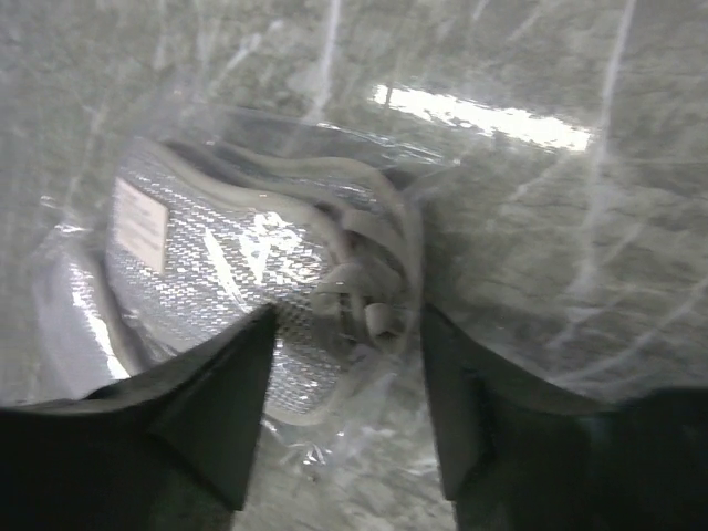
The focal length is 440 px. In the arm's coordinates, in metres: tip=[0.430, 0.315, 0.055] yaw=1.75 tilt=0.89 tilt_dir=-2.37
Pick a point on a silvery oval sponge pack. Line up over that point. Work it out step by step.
Silvery oval sponge pack: pixel (225, 229)
Spot straight below the gripper: (347, 317)
Gap right in the image ≈ -0.037 m
Gap up in the image ≈ 0.029 m
Image right, in the arm's axes = (cos(yaw), sin(yaw)) = (cos(1.75), sin(1.75)) = (-0.178, 0.984)
Image up, in the arm's axes = (-sin(yaw), cos(yaw)) = (-0.984, -0.178)
Move = gap right · image right + gap up · image up = -0.037 · (-0.178, 0.984) + 0.029 · (-0.984, -0.178) = (-0.022, -0.042) m
New position = tip + move = (0.430, 0.315) + (-0.022, -0.042) = (0.408, 0.273) m
Length of the move = √((-0.022)² + (-0.042)²) = 0.047 m
Already lined up (within 0.02 m)? 0.047 ≥ 0.02, so no
